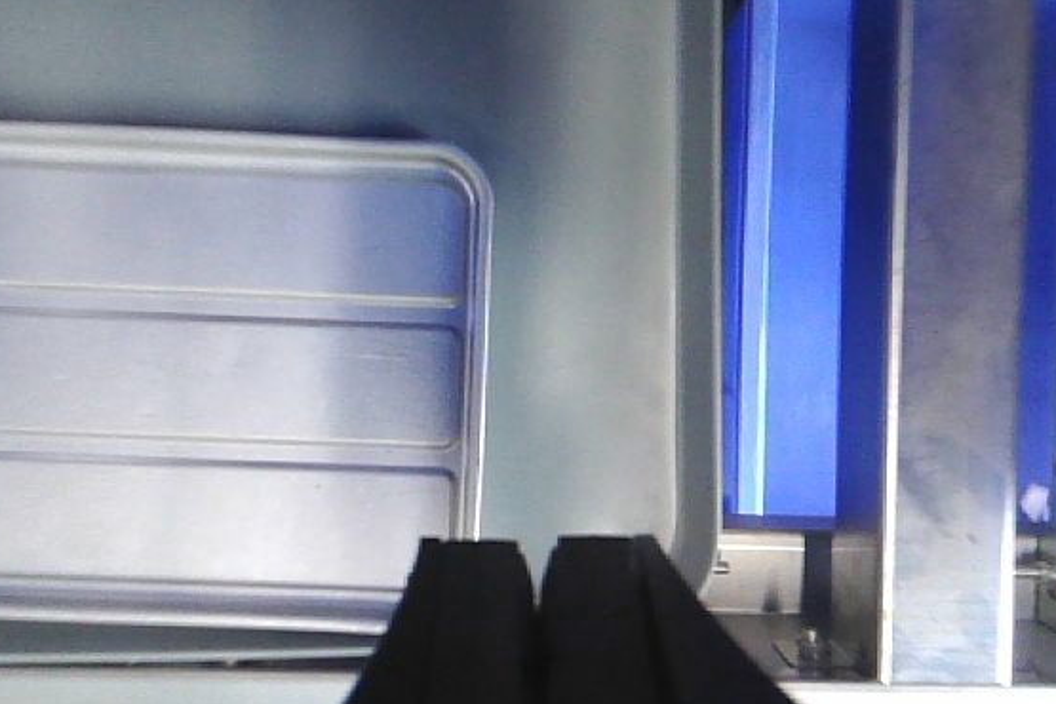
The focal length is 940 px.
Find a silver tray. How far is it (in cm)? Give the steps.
Position in the image: (204, 343)
Opposite edges: (188, 623), (206, 134)
Span in the image = √((206 − 188)² + (623 − 134)²) = 489 px
True span ≈ 14.0 cm
Distance from the camera = focal length × true span / span in the image = 940 × 14.0 / 489 = 26.9 cm
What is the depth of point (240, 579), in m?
0.270
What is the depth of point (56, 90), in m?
0.275
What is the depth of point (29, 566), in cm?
27.0
